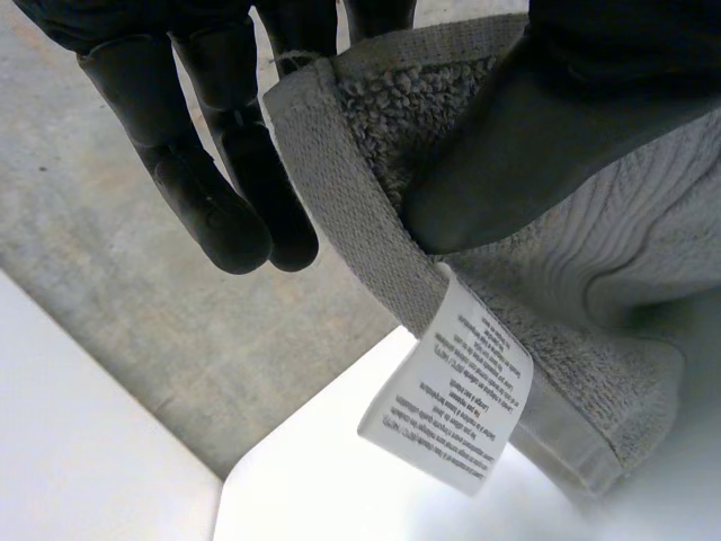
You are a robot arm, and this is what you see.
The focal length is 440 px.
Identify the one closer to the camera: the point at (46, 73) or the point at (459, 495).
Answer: point at (459, 495)
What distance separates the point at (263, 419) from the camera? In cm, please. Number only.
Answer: 65.7
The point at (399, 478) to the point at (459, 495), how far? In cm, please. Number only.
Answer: 7.1
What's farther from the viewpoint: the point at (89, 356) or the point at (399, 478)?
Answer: point at (89, 356)
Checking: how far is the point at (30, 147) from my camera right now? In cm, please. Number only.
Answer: 53.9
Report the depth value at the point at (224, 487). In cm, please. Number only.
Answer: 60.9
